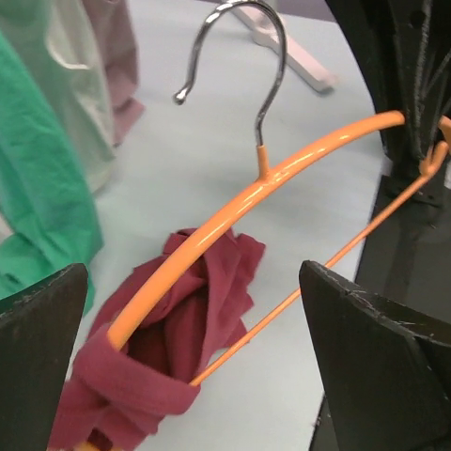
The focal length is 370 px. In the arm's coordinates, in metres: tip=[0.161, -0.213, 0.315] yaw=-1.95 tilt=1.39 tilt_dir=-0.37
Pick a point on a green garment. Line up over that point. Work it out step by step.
Green garment: at (44, 197)
Where the gripper would land: (224, 375)
Error right in the image ≈ -0.159 m
Error up in the image ≈ 0.143 m
Image right, in the arm's axes = (cos(yaw), sin(yaw)) = (cos(-1.95), sin(-1.95)) = (-0.370, -0.929)
Image up, in the arm's axes = (-sin(yaw), cos(yaw)) = (0.929, -0.370)
Move = error right × image right + error up × image up = -0.159 × (-0.370, -0.929) + 0.143 × (0.929, -0.370) = (0.192, 0.095) m
New position = tip + move = (0.161, -0.213) + (0.192, 0.095) = (0.353, -0.118) m
Length of the move = √(0.192² + 0.095²) = 0.214 m
Lined up before the move (within 0.02 m)? 0.214 ≥ 0.02, so no
